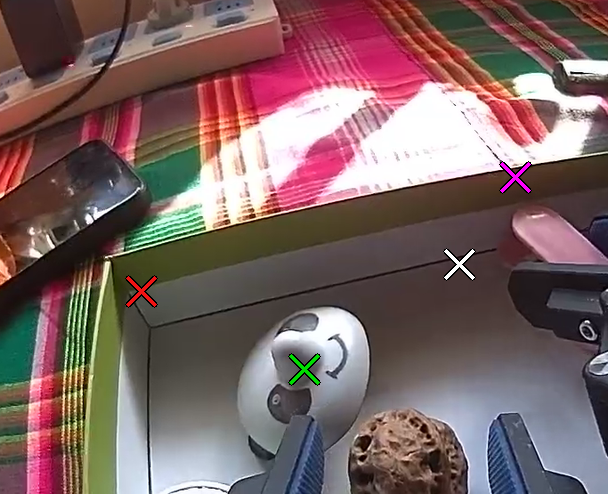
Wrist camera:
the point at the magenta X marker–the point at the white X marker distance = 1.4 in
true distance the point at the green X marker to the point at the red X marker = 2.6 in
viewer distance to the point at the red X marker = 6.8 in
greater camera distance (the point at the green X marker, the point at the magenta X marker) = The point at the magenta X marker
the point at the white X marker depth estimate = 7.1 in
